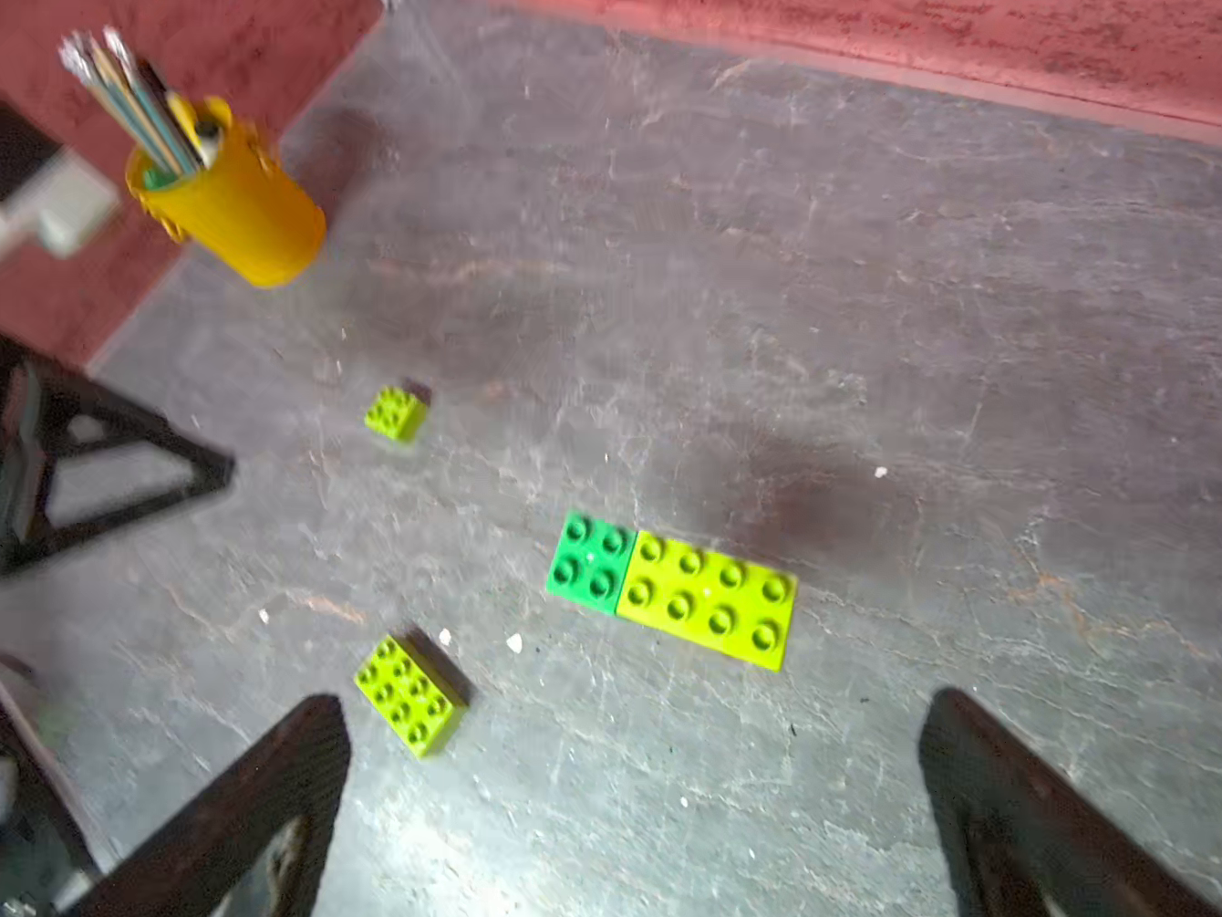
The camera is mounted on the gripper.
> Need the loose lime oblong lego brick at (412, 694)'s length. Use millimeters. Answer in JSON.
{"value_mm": 69}
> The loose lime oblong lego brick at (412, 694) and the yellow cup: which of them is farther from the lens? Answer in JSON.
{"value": "yellow cup"}
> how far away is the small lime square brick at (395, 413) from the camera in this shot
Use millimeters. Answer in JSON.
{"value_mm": 447}
